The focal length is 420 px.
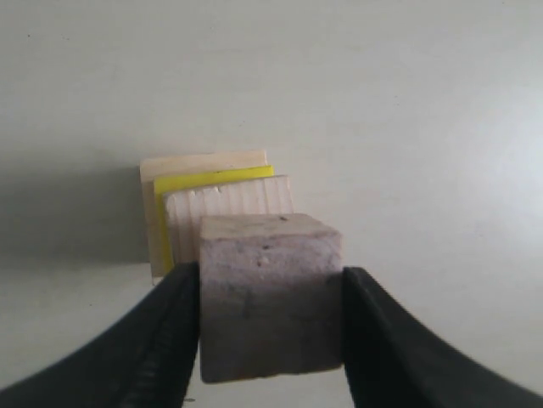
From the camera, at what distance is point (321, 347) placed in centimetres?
7.7

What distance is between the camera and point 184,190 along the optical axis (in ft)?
0.507

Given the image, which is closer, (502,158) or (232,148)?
(232,148)

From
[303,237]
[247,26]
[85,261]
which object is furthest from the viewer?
[247,26]

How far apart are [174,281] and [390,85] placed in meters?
0.331

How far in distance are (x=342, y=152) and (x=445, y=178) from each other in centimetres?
10.9

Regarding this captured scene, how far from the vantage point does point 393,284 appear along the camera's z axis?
15.25 inches

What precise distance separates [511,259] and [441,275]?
3.21 inches

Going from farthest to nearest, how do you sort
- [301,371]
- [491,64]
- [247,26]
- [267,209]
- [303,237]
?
1. [491,64]
2. [247,26]
3. [267,209]
4. [303,237]
5. [301,371]

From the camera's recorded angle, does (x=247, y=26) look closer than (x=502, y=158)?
Yes

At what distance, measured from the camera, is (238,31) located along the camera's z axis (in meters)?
0.343

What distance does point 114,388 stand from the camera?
0.061 m

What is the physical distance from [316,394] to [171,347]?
3.7cm

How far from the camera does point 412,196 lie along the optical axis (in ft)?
1.282

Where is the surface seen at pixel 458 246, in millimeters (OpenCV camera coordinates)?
(182, 60, 406)

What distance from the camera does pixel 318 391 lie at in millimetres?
62

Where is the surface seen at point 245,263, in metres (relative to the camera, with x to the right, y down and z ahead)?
(-0.006, 0.020, 0.106)

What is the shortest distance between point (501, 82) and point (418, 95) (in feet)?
0.307

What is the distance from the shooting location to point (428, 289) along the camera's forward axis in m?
0.397

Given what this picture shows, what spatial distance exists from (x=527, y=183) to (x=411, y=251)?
5.77 inches

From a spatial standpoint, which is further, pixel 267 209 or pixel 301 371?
pixel 267 209

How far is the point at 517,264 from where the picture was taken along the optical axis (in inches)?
16.71

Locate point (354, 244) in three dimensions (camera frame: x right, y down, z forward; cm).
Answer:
(7.6, 5.3, 37.6)
